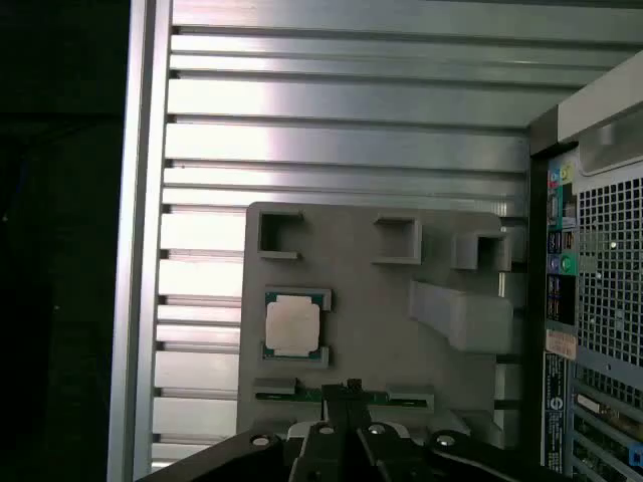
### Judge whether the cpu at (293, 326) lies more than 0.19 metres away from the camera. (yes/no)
Yes.

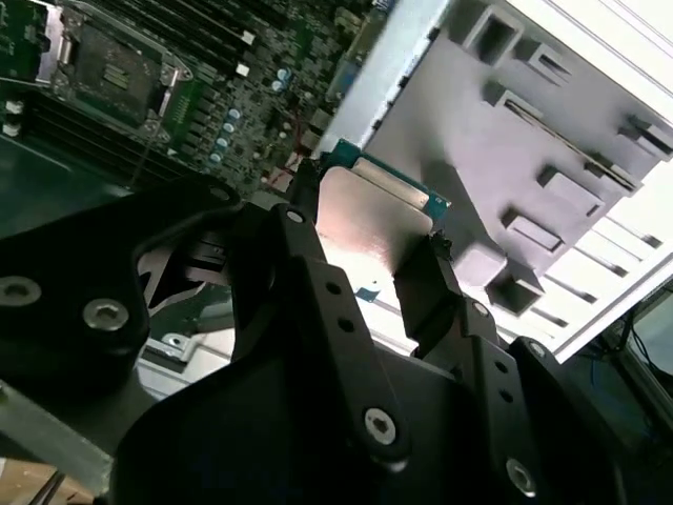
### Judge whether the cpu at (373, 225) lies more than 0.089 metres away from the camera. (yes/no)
Yes.

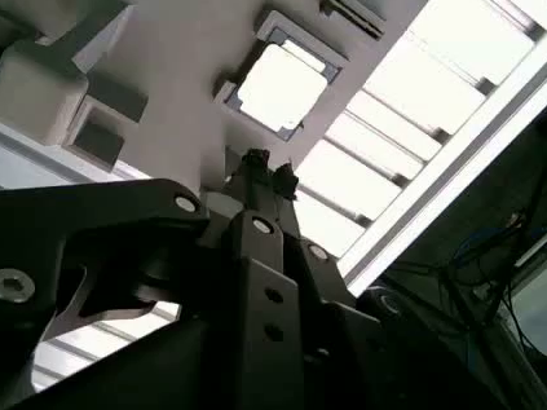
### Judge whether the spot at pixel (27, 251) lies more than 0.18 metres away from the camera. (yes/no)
No.

